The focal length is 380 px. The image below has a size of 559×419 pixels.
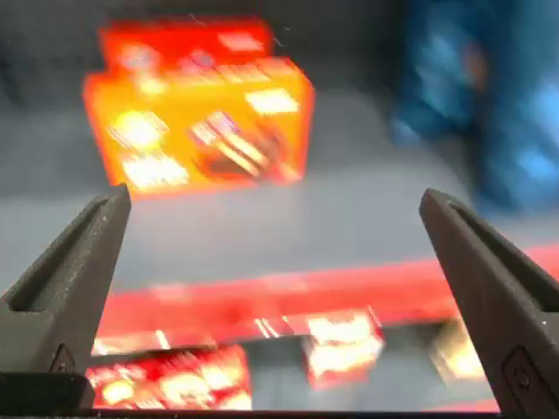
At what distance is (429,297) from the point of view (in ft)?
1.047

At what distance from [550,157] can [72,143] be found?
462 millimetres

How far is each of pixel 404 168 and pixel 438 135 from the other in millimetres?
74

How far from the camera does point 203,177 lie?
36.2cm

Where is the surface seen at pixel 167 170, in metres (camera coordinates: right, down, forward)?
(-0.104, -0.036, 0.349)

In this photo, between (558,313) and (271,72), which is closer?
(558,313)

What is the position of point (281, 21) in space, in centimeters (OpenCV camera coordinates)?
(0.2, -23.0, 46.7)

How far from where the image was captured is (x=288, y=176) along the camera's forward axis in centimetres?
38.2

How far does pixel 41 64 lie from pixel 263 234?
14.00 inches

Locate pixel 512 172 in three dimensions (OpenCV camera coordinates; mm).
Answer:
(193, -30, 330)

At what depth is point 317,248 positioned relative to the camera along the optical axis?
31.7 cm

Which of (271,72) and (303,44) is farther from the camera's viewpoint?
(303,44)

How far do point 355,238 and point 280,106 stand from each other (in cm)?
12.9

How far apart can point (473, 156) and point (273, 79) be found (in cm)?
23.1

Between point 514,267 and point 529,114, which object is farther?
point 529,114

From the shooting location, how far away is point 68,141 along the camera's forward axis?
0.424 m

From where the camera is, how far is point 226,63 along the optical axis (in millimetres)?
448

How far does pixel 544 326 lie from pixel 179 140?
30.2 cm

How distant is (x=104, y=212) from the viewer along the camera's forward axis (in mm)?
110

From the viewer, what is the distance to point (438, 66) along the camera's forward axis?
400 mm

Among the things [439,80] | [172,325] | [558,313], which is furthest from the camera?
[439,80]

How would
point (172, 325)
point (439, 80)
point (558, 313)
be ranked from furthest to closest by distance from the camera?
1. point (439, 80)
2. point (172, 325)
3. point (558, 313)

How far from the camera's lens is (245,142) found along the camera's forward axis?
13.60 inches
